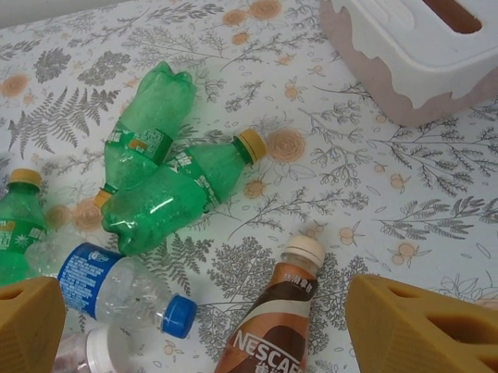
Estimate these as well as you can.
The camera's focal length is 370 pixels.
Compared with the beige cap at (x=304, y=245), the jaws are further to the left in the image.
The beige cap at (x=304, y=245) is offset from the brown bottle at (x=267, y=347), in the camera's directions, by 38 mm right, 57 mm up and 49 mm forward.
